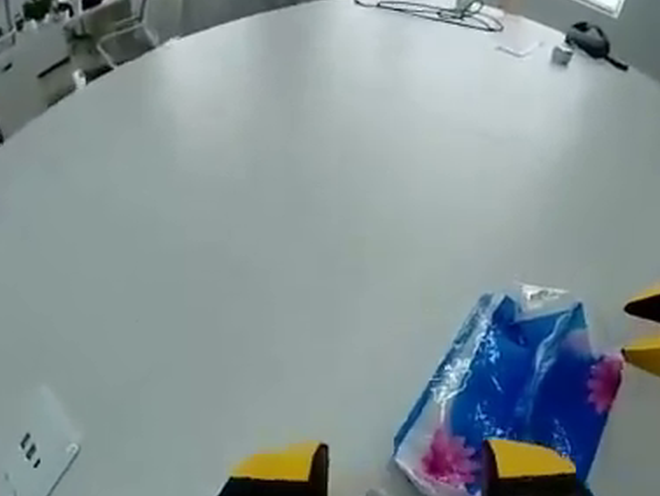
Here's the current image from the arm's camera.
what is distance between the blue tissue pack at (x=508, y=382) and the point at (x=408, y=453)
6.9 cm.

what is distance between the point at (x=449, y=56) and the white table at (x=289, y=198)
46.6 cm.

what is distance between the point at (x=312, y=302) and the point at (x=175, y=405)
10.6 cm.

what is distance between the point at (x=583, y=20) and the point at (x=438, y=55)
138.9 cm.

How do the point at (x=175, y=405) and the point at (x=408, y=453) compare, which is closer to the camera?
The point at (x=408, y=453).

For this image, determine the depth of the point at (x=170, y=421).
17.8 cm.

